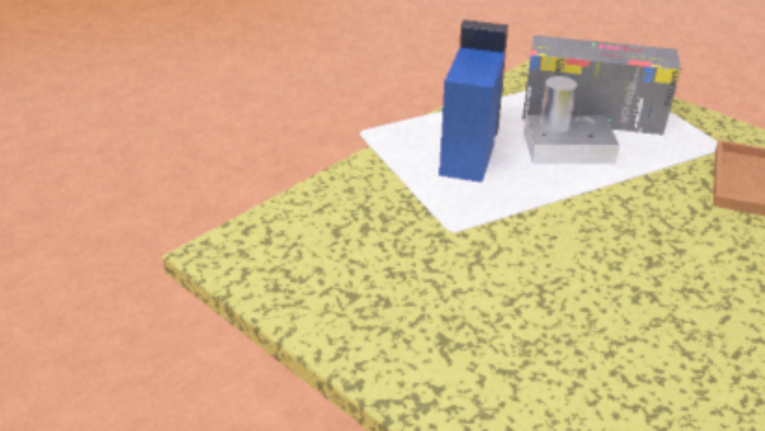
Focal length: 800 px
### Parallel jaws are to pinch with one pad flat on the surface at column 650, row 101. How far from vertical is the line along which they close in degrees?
90°

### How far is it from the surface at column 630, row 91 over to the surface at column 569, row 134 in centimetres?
10.9 cm

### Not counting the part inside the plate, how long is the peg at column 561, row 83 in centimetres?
6.0 cm

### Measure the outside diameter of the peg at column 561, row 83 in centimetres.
3.8 cm

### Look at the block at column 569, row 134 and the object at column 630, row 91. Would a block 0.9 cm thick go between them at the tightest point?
Yes

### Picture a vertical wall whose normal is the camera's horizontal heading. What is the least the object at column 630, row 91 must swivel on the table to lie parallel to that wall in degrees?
12°

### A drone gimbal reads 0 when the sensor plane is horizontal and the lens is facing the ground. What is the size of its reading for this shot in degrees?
54°

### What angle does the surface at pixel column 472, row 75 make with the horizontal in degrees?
1°

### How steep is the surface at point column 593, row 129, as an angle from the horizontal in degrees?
5°

